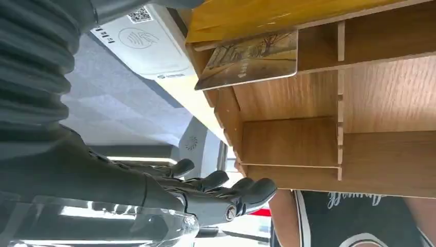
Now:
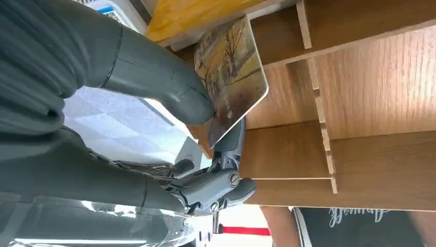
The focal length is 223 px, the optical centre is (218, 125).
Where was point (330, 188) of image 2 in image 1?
[336, 176]
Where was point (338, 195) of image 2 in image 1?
[342, 182]
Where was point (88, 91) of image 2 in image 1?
[92, 72]
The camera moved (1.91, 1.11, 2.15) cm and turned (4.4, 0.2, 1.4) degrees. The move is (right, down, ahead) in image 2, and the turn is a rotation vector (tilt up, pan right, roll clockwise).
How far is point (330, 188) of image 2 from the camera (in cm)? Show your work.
In image 1: (336, 176)
Lens distortion: small
With the camera's turn undone = (336, 176) rotated by (-4.4, -0.2, -1.4) degrees = (339, 191)
Parallax in x = 339 - 330 = 9 px, too small to triangulate
Depth by eye ≈ 20.8 cm
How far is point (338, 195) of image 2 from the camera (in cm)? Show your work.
In image 1: (342, 182)
Lens distortion: small
With the camera's turn undone = (342, 182) rotated by (-4.4, -0.2, -1.4) degrees = (345, 197)
Parallax in x = 345 - 338 = 7 px, too small to triangulate
Depth by eye ≈ 20.3 cm
